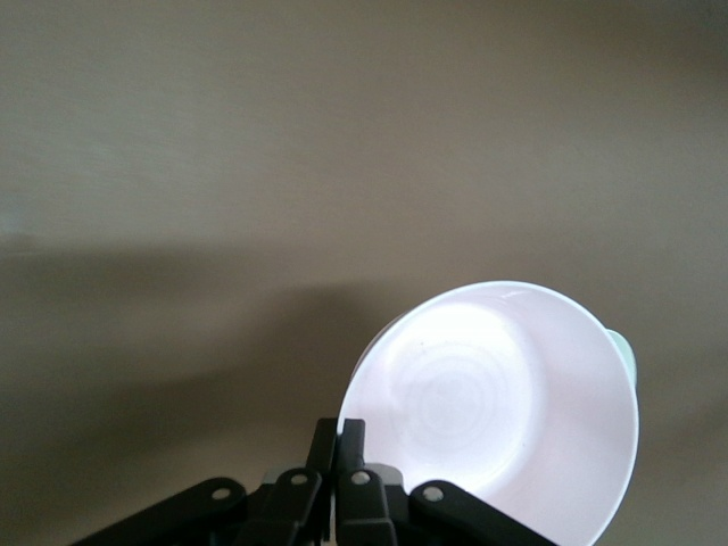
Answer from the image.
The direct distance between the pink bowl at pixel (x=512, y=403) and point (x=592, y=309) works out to 10.4 in.
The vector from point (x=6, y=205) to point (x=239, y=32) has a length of 5.8 in.
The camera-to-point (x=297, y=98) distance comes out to 10.4 in.
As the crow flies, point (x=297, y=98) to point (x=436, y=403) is 7.6 in.
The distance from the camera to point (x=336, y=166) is 11.1 in.
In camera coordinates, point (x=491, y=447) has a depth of 8.1 in.
